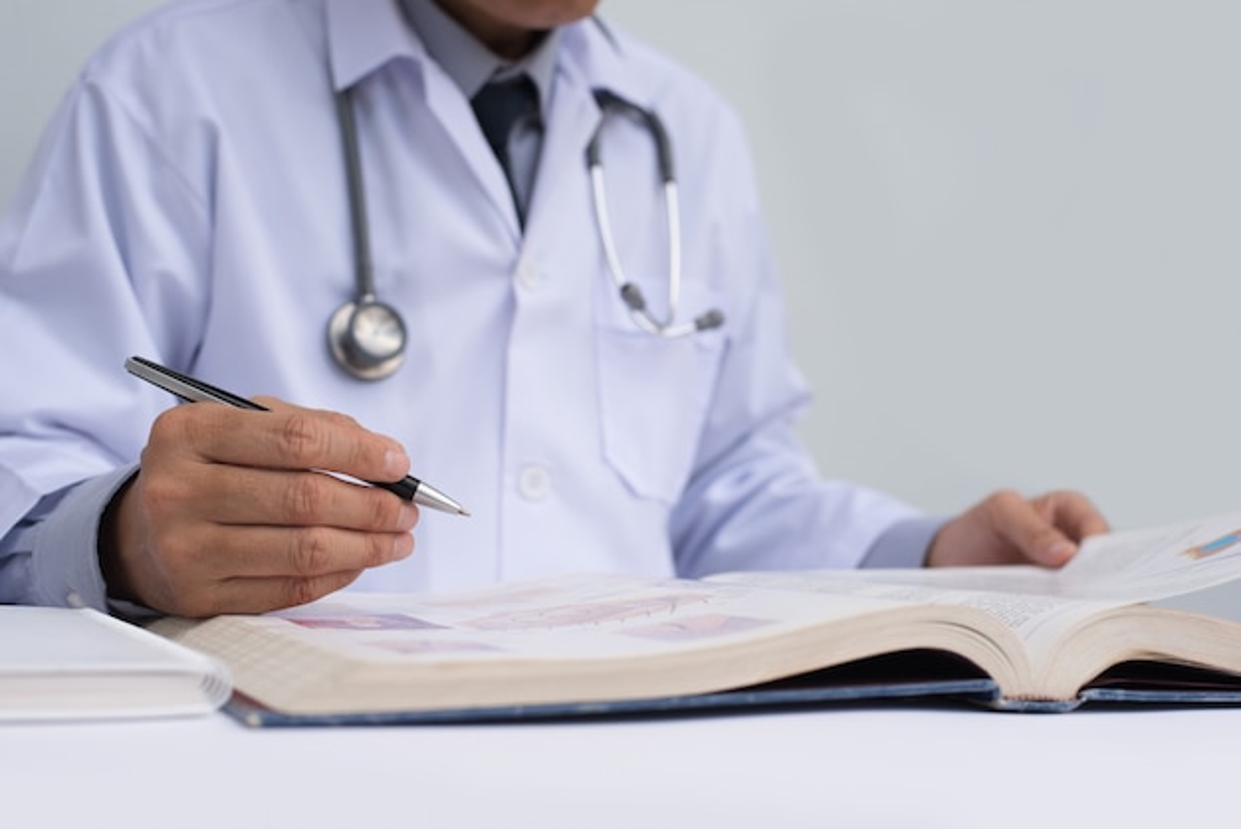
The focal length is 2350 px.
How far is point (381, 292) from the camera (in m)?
1.27
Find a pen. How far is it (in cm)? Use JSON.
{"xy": [236, 401], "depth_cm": 91.5}
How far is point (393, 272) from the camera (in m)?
1.27
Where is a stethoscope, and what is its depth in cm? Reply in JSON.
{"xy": [387, 332], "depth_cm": 124.2}
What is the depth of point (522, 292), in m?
1.28
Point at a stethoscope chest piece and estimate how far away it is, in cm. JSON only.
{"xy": [367, 338], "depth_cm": 123.2}
